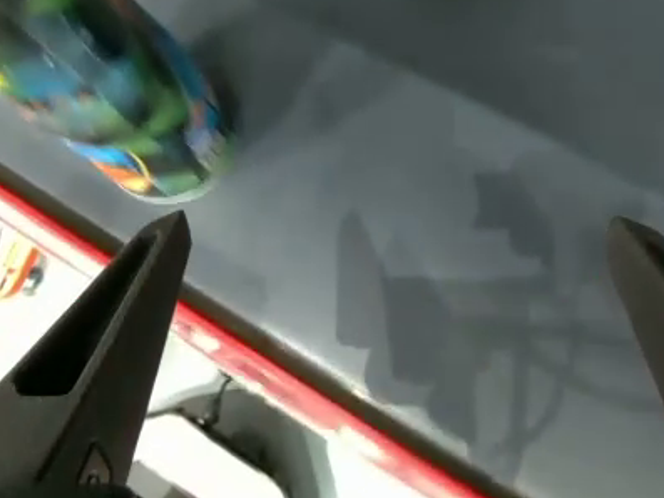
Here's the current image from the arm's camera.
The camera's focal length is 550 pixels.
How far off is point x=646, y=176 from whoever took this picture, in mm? Approx. 235 mm
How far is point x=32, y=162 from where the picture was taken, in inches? Approx. 11.0 in
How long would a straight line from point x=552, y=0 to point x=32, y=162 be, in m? Approx. 0.270 m
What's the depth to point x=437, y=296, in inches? Approx. 9.4 in
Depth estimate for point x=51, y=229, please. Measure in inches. Approx. 10.5 in
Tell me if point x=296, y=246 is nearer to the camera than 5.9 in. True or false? False
